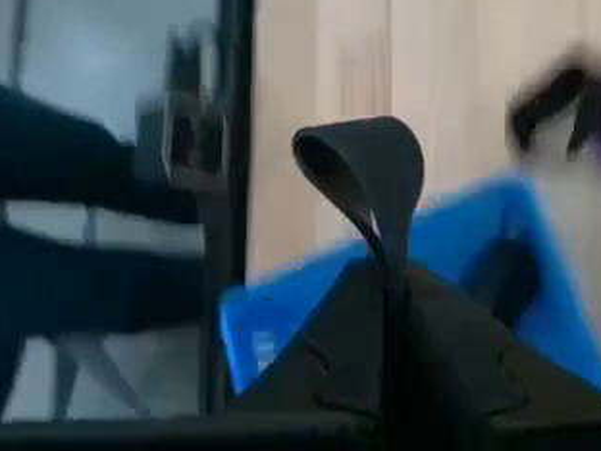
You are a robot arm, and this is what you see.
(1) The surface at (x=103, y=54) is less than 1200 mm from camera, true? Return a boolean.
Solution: False
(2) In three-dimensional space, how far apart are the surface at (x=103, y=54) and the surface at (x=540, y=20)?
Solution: ~1732 mm
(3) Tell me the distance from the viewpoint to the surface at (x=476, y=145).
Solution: Depth: 289 mm.
